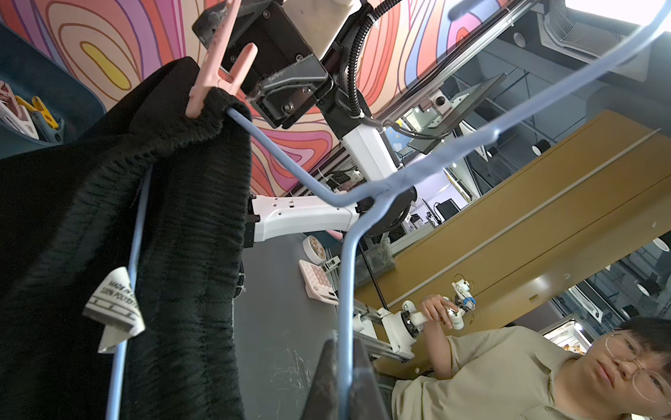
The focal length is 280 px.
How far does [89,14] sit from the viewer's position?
1.586ft

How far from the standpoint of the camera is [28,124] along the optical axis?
0.383 m

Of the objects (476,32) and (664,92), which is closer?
(476,32)

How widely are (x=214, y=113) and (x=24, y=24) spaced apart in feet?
2.049

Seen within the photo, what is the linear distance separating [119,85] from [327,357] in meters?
0.706

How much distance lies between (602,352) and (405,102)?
2.613ft

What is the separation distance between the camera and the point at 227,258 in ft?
0.444

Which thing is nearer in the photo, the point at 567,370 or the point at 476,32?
the point at 476,32

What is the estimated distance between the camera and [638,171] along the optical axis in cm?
185.5

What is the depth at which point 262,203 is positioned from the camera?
0.479 m

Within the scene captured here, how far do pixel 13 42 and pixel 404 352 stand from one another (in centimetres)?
113.3

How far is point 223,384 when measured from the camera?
0.120m

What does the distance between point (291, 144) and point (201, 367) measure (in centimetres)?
68.2

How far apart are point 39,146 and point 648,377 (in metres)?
1.231

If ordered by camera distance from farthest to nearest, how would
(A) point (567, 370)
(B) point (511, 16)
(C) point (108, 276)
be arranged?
1. (A) point (567, 370)
2. (B) point (511, 16)
3. (C) point (108, 276)

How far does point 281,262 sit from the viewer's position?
0.742m

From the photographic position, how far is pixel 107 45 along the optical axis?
1.696ft

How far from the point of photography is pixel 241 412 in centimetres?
11.7

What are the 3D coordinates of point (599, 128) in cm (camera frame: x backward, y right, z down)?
(-208.6, 202.8, -59.1)

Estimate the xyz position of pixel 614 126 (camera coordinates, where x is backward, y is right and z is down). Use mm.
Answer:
(-2033, 2086, -588)

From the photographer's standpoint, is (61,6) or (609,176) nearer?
(61,6)

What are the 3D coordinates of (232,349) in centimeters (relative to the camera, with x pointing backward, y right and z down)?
(-12.8, -4.6, 5.8)

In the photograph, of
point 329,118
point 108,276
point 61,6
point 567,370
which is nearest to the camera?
point 108,276
